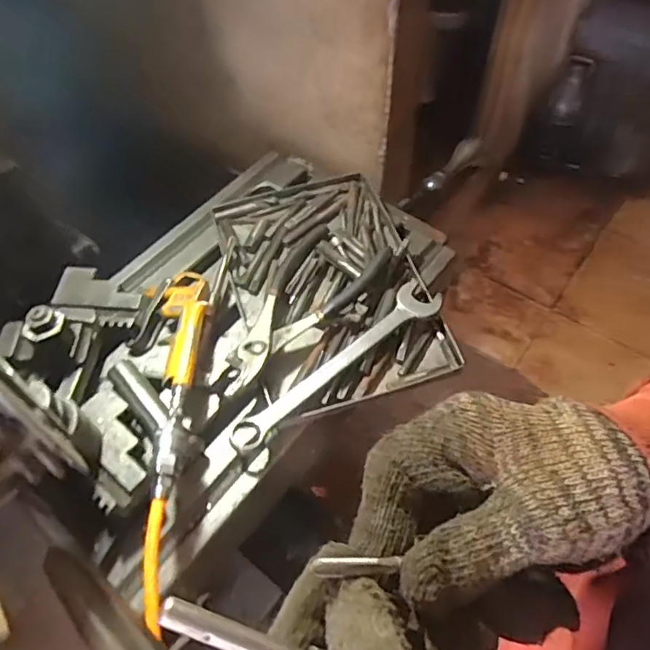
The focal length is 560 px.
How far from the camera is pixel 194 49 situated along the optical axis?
1.016 meters

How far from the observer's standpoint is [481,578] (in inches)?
9.11

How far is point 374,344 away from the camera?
0.471 metres

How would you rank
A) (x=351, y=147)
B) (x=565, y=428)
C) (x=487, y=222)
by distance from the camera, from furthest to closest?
(x=487, y=222), (x=351, y=147), (x=565, y=428)

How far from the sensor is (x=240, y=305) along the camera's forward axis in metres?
0.507

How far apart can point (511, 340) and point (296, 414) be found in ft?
3.865

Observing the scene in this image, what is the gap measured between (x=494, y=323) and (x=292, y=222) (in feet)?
3.531

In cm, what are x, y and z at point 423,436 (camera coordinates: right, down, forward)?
(4.7, 5.3, 26.5)

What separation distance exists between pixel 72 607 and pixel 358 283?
1.069ft

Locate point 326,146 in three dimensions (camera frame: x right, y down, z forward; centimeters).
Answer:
(0.2, -34.4, 107.2)

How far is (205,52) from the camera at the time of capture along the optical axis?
1017 mm

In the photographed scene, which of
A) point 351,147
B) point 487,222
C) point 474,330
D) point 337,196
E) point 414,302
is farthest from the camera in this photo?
point 487,222

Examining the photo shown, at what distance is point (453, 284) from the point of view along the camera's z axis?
1560mm

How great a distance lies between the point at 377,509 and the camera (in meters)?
0.257

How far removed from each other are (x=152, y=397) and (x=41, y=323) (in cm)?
9.9

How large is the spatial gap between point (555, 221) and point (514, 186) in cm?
16.9

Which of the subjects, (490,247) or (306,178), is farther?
(490,247)

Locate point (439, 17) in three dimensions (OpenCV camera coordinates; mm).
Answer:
(341, -921, 1668)

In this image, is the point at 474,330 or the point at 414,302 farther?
the point at 474,330

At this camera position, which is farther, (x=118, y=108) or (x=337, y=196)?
(x=118, y=108)

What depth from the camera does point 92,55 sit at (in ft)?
3.417

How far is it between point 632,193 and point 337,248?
161.4 centimetres

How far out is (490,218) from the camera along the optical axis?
66.70 inches
